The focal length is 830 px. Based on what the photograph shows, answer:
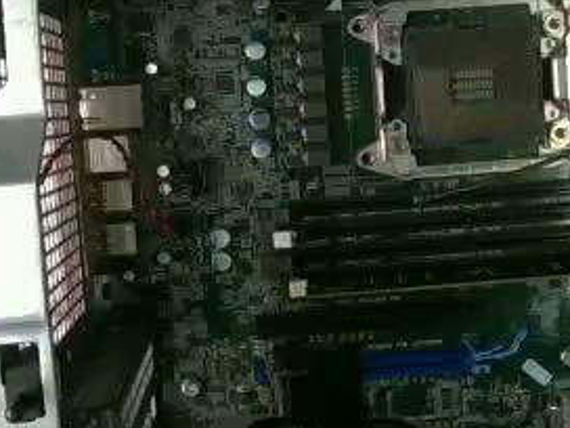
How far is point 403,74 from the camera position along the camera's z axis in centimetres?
34.4

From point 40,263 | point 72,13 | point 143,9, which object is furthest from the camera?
point 143,9

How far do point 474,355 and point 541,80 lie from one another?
11.8cm

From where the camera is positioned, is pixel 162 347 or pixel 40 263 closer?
pixel 40 263

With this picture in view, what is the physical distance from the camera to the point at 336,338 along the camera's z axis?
0.360m

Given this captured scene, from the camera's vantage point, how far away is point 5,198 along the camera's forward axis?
0.199 m

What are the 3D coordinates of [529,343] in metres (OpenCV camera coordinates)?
(0.105, 0.055, 0.363)

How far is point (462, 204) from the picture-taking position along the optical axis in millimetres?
353

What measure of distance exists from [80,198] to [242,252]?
0.243 feet

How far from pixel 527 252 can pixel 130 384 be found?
0.569 feet

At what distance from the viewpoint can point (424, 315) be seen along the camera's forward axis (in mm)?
358

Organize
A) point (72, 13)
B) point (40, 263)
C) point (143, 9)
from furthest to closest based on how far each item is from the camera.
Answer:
point (143, 9)
point (72, 13)
point (40, 263)

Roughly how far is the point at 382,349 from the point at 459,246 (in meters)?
0.055

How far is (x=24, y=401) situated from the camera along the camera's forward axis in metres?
0.206

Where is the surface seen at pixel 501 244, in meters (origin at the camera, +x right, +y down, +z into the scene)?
(0.092, 0.012, 0.354)

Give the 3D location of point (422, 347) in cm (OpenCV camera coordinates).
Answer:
(5.8, 5.6, 36.0)

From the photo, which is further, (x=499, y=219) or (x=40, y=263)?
(x=499, y=219)

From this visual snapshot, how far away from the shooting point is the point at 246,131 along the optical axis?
0.347 meters

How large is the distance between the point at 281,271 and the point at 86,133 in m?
0.099

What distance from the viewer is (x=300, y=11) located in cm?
34.1

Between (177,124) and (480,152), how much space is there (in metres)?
0.129

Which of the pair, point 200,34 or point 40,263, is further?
point 200,34

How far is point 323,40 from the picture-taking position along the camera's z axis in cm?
34.3
